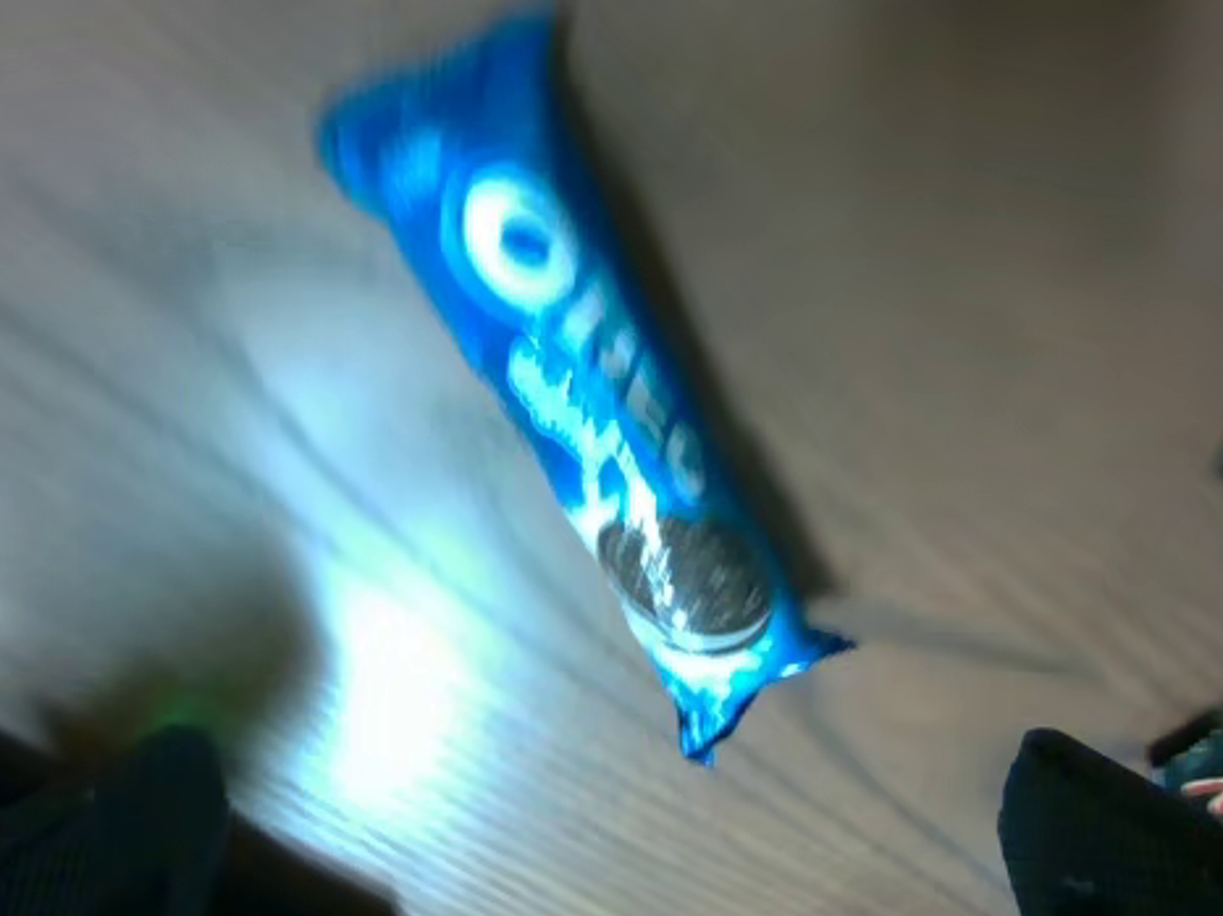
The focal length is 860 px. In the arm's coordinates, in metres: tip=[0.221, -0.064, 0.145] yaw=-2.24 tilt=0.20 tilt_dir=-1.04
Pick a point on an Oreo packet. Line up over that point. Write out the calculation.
Oreo packet: at (450, 153)
Where the gripper would land: (566, 489)
Error right in the picture ≈ -0.025 m
Error up in the picture ≈ 0.076 m
Picture right, in the arm's axes = (cos(yaw), sin(yaw)) = (cos(-2.24), sin(-2.24)) = (-0.620, -0.784)
Picture up, in the arm's axes = (-sin(yaw), cos(yaw)) = (0.784, -0.620)
Move = error right * picture right + error up * picture up = -0.025 * (-0.620, -0.784) + 0.076 * (0.784, -0.620) = (0.075, -0.028) m
New position = tip + move = (0.221, -0.064) + (0.075, -0.028) = (0.296, -0.092) m
Distance to move = sqrt(0.075^2 + (-0.028)^2) = 0.080 m
Lined up before the move (within 0.02 m)? 0.080 >= 0.02, so no
